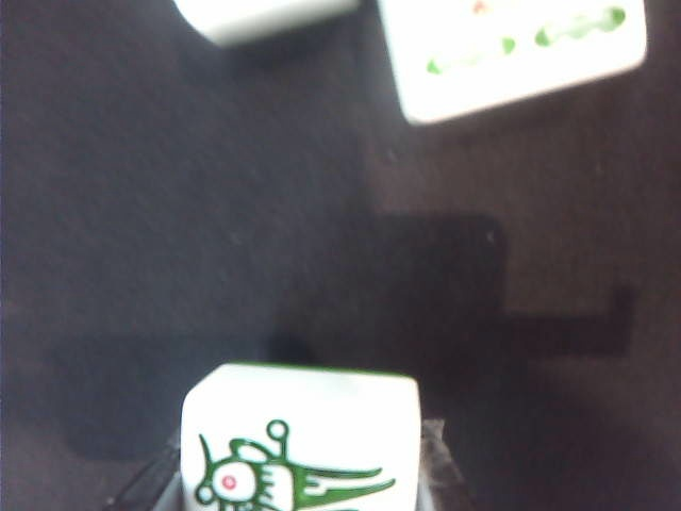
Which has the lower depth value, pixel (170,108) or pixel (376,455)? pixel (376,455)
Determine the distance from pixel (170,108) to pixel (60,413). 3.4 inches
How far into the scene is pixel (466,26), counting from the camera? 3.4 inches
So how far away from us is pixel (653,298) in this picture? 4.8 inches
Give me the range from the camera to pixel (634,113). 4.4 inches
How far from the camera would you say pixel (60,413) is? 5.1 inches
